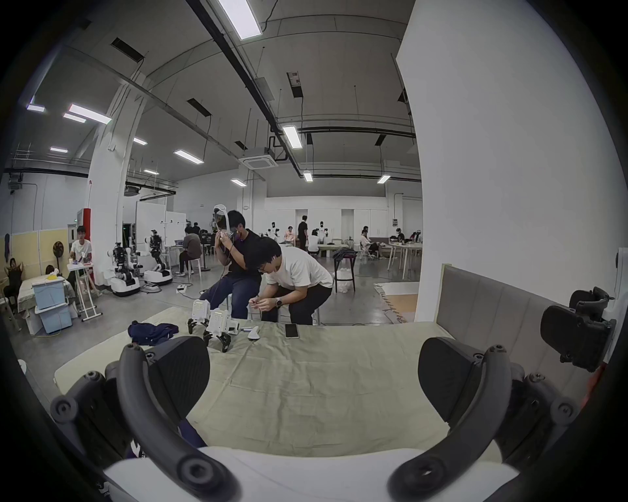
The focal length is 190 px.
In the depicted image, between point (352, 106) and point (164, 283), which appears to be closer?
point (164, 283)

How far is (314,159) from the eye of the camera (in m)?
8.740

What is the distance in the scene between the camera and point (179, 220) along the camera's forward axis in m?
4.729

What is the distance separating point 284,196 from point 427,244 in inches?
318.10

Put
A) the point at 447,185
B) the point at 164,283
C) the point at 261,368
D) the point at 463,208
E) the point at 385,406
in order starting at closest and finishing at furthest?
the point at 385,406 < the point at 261,368 < the point at 463,208 < the point at 447,185 < the point at 164,283

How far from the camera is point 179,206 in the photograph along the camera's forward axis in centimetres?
857.9

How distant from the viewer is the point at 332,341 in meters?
0.894

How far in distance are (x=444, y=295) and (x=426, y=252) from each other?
0.516 metres

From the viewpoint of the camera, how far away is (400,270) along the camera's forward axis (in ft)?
15.786

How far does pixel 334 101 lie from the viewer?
4.647 meters

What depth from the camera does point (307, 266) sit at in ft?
4.237

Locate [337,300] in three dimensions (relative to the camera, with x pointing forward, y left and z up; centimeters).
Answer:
(290.9, -36.6, -78.7)

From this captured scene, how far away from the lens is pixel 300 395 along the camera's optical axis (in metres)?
0.518

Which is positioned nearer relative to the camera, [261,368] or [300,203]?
[261,368]

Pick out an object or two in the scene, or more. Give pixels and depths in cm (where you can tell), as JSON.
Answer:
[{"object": "shirt", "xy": [153, 332]}, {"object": "phone", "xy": [291, 330], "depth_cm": 100.3}]

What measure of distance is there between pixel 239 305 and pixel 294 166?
6540 millimetres

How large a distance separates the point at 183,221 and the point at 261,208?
4.227 meters

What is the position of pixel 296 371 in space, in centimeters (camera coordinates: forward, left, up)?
(65.6, 7.4, -48.7)
